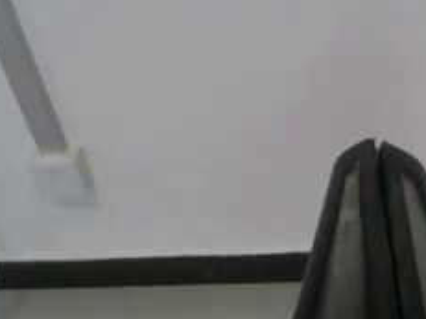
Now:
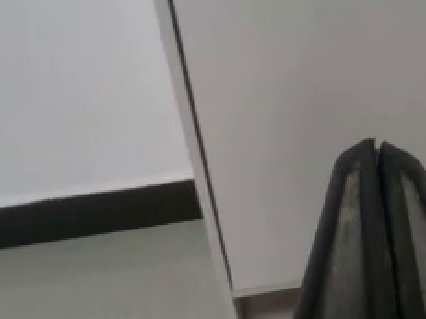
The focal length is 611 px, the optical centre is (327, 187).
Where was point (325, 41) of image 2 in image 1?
out of view
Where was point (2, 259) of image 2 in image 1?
[256, 292]
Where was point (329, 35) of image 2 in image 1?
out of view
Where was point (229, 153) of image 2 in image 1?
out of view
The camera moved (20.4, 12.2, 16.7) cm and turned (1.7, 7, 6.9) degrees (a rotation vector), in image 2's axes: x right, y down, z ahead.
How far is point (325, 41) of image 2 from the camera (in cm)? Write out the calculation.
Same point in image 1: out of view, so can't triangulate
Depth by eye: about 39.2 cm
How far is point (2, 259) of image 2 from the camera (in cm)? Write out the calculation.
Same point in image 1: (256, 292)
Lens distortion: small
Without the rotation = (256, 292) rotated by (-1.7, -7, -6.9) degrees = (193, 326)
Shift in x = 193 - 2 = 191 px
Pixels from centre = 193 - 327 = -134 px
Depth = (focal length * move right - pixels from centre * move ahead) / shift = (611 * 20.4 - (-134) * 16.7) / 191 = (12464.4 - (-2237.8)) / 191 = 14702.2 / 191 = 77.0 cm
